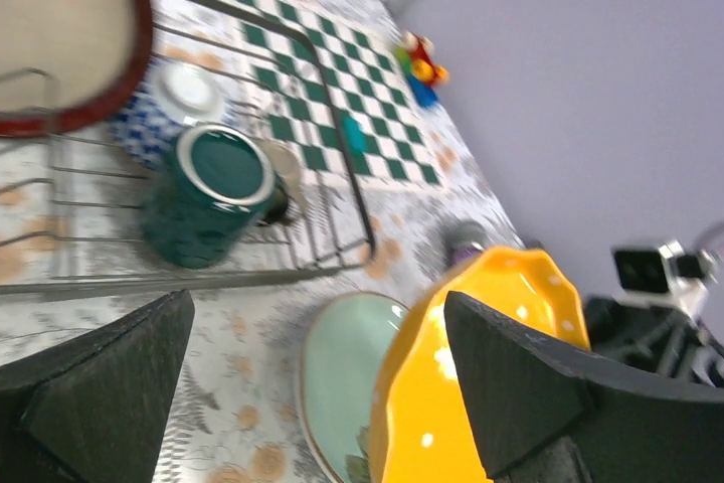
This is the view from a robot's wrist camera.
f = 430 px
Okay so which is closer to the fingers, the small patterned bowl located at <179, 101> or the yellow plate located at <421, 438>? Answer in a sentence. For the small patterned bowl located at <179, 101> versus the yellow plate located at <421, 438>, the item nearer the tool tip is the yellow plate.
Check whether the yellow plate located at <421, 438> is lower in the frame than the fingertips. Yes.
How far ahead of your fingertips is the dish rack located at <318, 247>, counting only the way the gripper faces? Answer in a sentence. Looking down the gripper's axis, the fingertips are behind the dish rack located at <318, 247> by 22.4 centimeters.
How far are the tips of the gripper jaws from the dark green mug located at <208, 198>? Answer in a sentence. The distance from the fingertips to the dark green mug located at <208, 198> is 16.6 centimeters.
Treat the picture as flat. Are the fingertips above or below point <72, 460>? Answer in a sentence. The fingertips appear above point <72, 460> in the picture.
